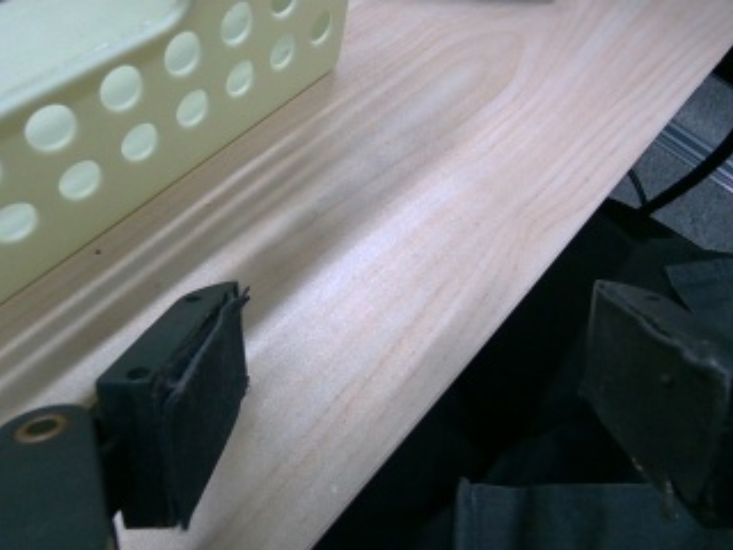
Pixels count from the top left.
**Question:** Estimate depth: the point at column 282, row 223. Answer in centimetres.
**Answer:** 13.3 cm

**Question:** Depth-wise, how much farther is the point at column 699, row 195 than the point at column 69, row 418 (centimetres)?
**Answer:** 118.0 cm

**Question:** Give me the depth of the point at column 106, row 347. Answer in centimetres.
**Answer:** 11.1 cm

**Question:** Looking at this photo, would you say the point at column 136, row 147 is nearer to the camera than the point at column 227, row 370?
**Answer:** no

